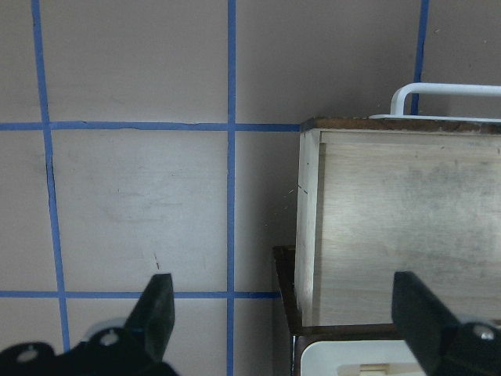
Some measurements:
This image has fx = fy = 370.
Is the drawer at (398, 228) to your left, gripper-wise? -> no
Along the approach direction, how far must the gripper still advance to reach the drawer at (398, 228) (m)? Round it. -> 0.22 meters or so.
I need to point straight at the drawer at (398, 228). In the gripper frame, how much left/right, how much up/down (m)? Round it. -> It's 0.13 meters right and 0.05 meters down in the gripper's frame.
